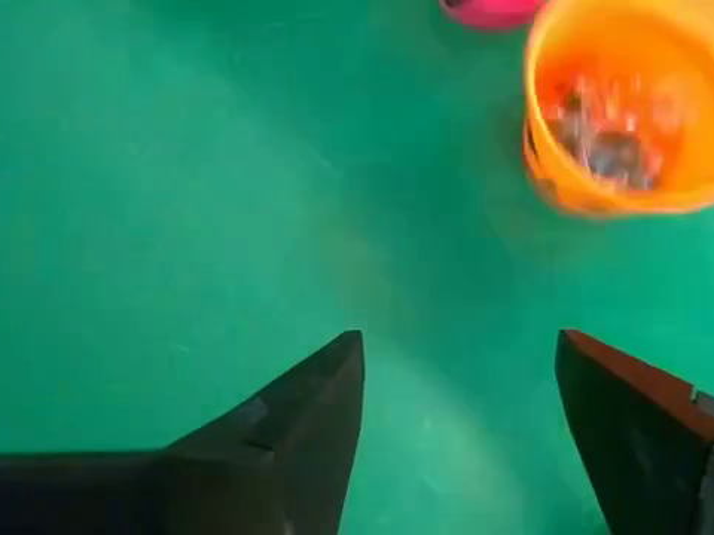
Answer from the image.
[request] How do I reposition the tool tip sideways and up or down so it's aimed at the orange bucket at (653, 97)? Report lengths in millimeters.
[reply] Right 148mm / up 50mm
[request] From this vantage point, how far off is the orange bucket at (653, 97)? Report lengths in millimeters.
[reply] 334mm
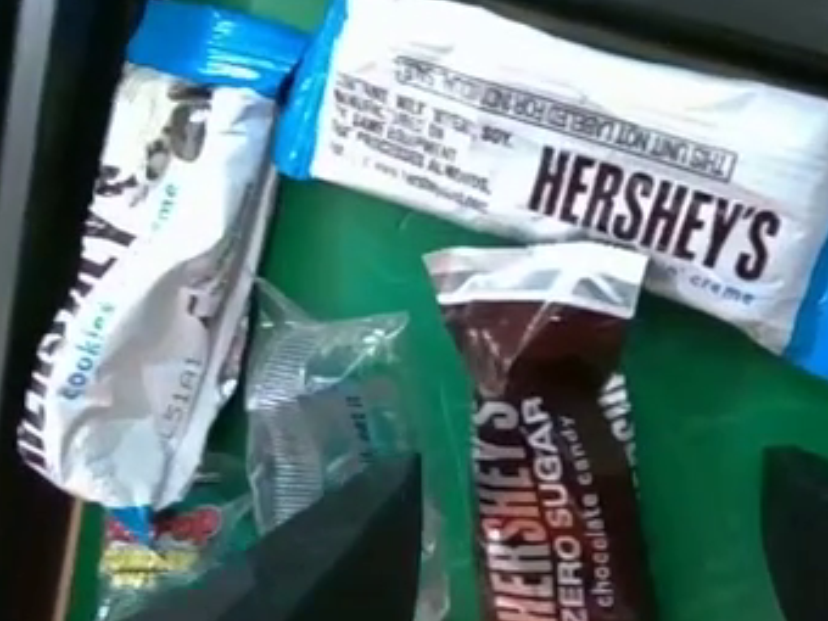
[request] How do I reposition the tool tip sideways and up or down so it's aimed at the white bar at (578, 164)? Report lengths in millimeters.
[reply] Left 5mm / up 42mm
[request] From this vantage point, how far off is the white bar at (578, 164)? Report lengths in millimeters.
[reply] 102mm
